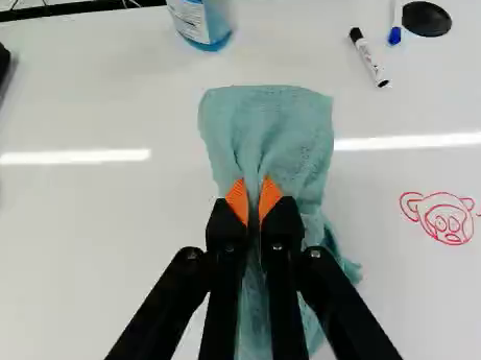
Measured across, the red drawing comes to 3.5 inches.
Looking through the camera, the red drawing is about 12.1 inches away.
The real-world distance between the white table and the red drawing is approximately 17.3 inches.
The camera depth at the spray bottle is 14.2 inches.
Of the white table and the green towel, the one in front from the camera's view is the green towel.
